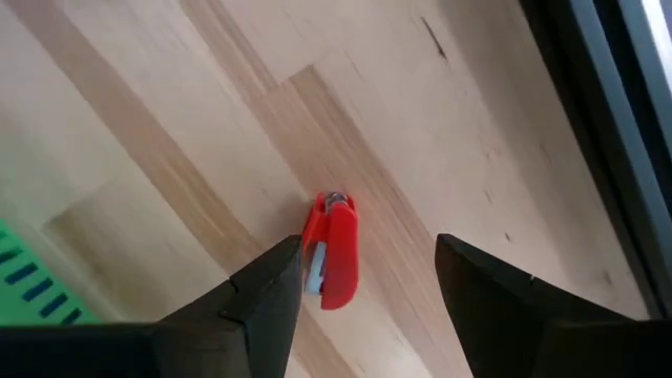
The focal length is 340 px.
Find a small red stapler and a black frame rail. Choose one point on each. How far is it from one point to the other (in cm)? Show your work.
Small red stapler: pixel (332, 252), depth ≈ 10.9 cm
Black frame rail: pixel (599, 126), depth ≈ 11.5 cm
Gap across the image ≈ 10.0 cm
Depth gap = 11.5 − 10.9 = 0.6 cm
Distance = √(gap across the image² + depth gap²) = √(10.0² + 0.6²) = 10.0 cm
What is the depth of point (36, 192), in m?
0.12
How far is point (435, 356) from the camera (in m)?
0.14
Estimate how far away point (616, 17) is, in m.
0.10
